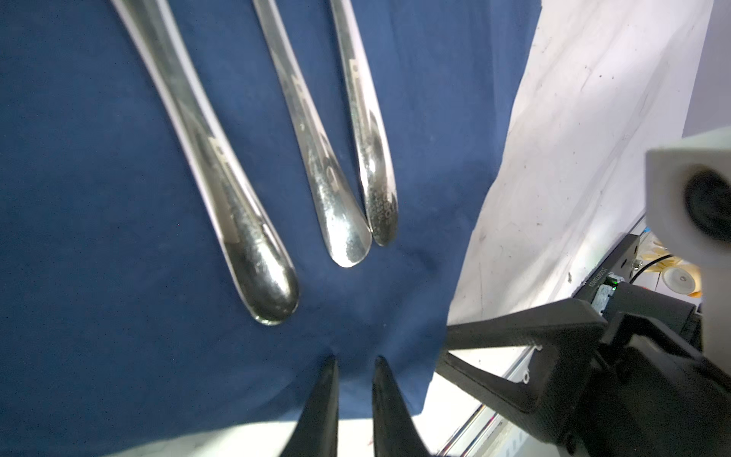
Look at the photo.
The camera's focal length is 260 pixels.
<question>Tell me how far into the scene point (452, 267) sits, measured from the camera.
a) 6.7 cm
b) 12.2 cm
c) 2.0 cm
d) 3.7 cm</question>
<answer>b)</answer>
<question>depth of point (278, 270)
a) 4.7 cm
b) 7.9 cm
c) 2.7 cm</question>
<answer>b)</answer>
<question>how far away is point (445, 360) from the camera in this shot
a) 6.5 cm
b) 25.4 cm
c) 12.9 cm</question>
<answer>c)</answer>
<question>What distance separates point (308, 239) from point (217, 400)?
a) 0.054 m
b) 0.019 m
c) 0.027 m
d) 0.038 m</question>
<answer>a)</answer>
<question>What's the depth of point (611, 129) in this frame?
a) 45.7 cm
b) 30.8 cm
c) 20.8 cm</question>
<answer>c)</answer>
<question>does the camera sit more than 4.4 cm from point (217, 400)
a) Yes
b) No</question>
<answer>a)</answer>
